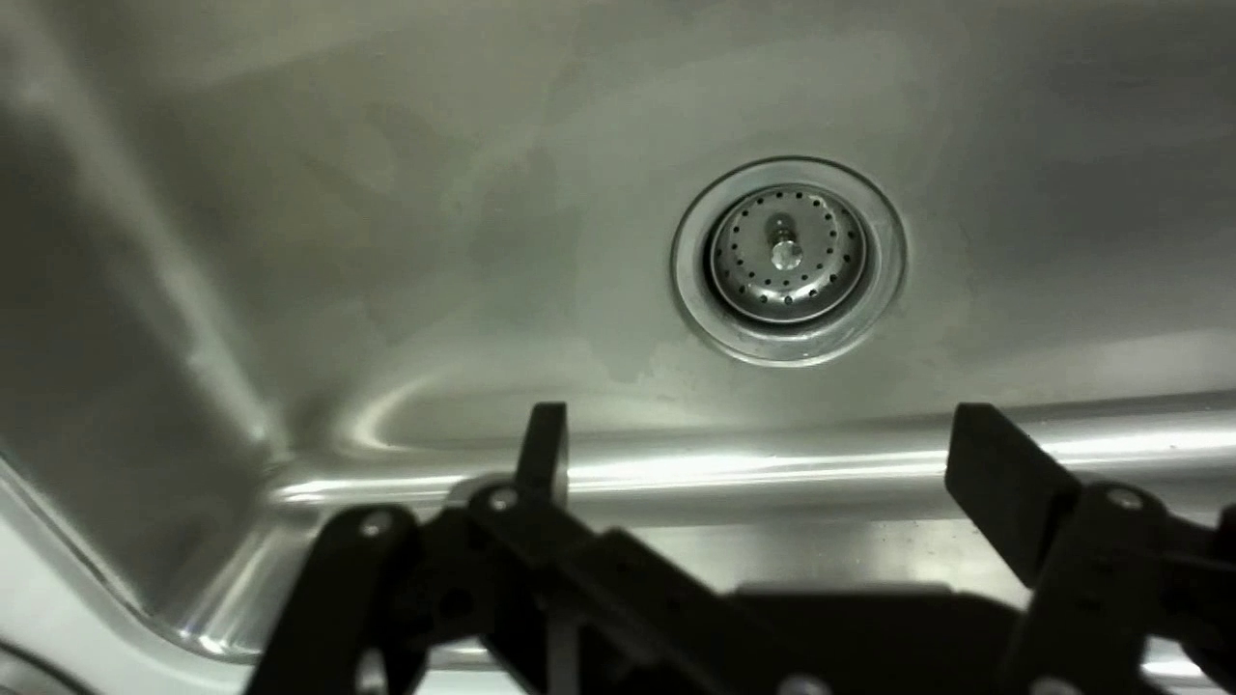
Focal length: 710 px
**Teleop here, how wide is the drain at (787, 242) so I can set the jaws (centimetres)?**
11.4 cm.

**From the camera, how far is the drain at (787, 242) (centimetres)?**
36.0 cm.

